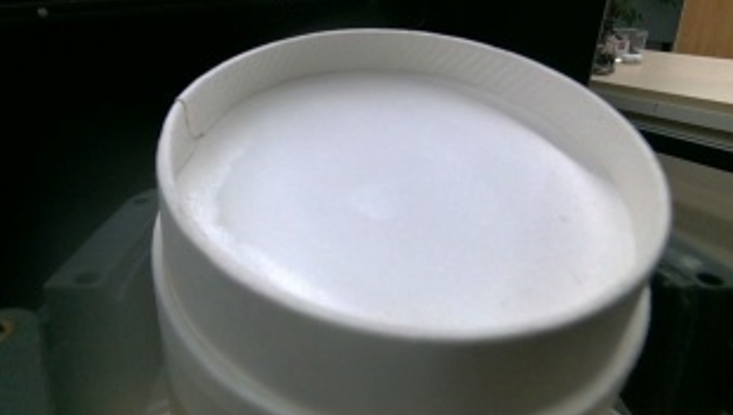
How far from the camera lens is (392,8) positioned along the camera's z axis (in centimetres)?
132.4

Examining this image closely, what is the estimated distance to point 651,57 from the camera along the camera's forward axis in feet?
5.926

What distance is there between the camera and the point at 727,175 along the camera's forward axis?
51.93 inches

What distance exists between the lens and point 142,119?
1099mm

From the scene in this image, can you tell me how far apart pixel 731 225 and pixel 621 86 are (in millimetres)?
440

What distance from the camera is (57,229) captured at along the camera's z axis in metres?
1.085

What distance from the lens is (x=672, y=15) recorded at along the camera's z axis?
3.788 meters

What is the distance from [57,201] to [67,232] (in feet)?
0.251

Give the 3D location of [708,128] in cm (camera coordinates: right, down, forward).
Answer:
(80.0, -18.8, 126.4)

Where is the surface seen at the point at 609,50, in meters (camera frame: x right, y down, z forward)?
(0.788, -0.514, 1.716)

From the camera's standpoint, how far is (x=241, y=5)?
3.691 ft

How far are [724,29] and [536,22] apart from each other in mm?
3187

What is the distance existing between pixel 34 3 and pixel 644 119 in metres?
1.460

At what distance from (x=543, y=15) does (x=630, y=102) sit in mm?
422

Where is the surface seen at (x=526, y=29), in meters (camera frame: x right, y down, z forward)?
(0.356, -0.399, 1.160)

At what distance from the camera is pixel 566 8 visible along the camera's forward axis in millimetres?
1101

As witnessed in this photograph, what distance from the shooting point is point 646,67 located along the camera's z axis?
1670 mm

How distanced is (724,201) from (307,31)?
1.113 m
